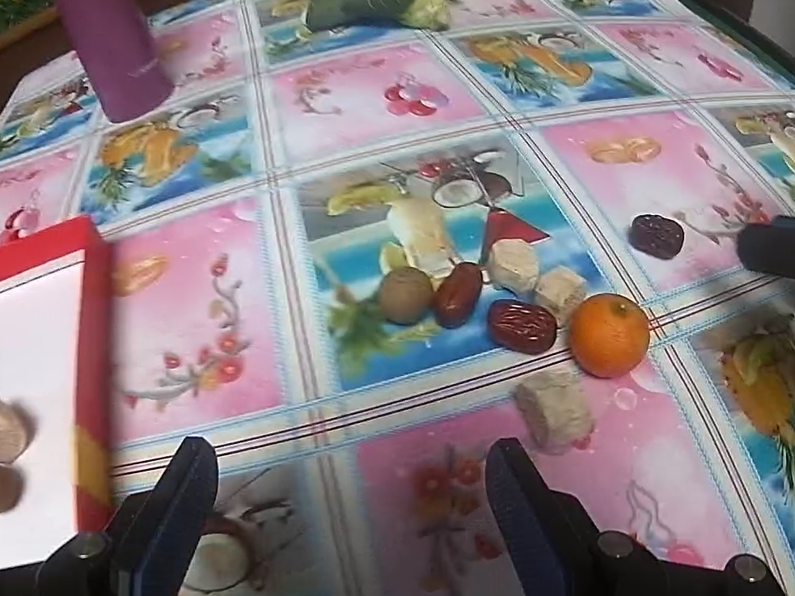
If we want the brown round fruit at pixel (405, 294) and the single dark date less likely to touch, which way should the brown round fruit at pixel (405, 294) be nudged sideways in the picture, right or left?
left

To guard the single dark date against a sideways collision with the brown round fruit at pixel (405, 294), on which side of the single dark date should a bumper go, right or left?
left

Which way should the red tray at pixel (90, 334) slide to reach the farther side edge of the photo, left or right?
right

